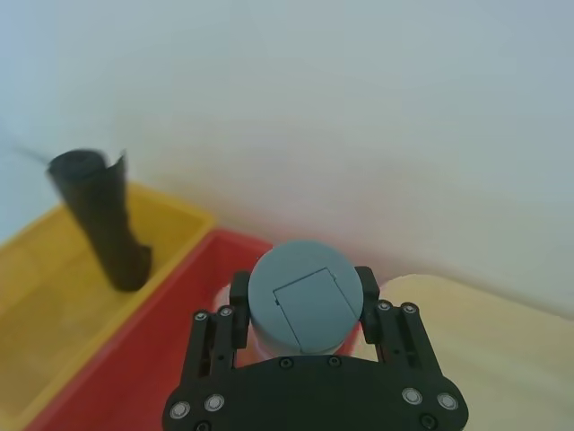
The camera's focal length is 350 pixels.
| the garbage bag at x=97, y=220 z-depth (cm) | 32.1 |
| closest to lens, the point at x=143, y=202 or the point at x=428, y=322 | point at x=428, y=322 |
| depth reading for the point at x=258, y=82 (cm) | 29.2 |
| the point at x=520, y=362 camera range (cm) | 31.8 |
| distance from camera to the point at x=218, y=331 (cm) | 14.1 |
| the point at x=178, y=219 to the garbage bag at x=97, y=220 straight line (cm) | 9.2 |
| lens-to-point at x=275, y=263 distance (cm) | 15.8 |
